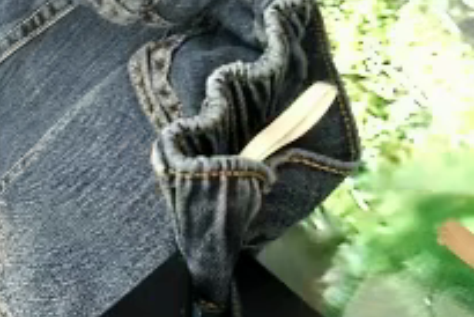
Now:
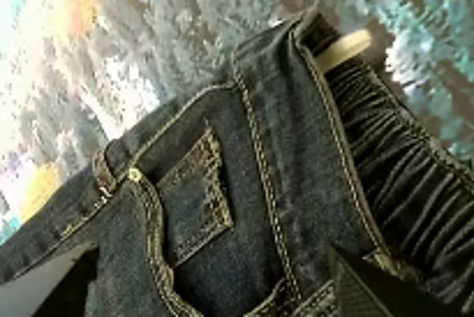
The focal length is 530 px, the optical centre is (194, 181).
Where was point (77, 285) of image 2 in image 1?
on the gripper
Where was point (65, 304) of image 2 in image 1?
on the gripper
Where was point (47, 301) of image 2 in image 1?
on the gripper
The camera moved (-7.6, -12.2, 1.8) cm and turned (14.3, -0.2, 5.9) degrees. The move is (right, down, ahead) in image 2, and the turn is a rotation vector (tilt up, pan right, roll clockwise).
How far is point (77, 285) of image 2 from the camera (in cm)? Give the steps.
Match in image 1: it moves with the camera, so can't triangulate
Estimated depth ≈ 14.9 cm
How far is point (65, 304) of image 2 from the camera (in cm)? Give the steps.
Match in image 1: it moves with the camera, so can't triangulate
Estimated depth ≈ 14.1 cm
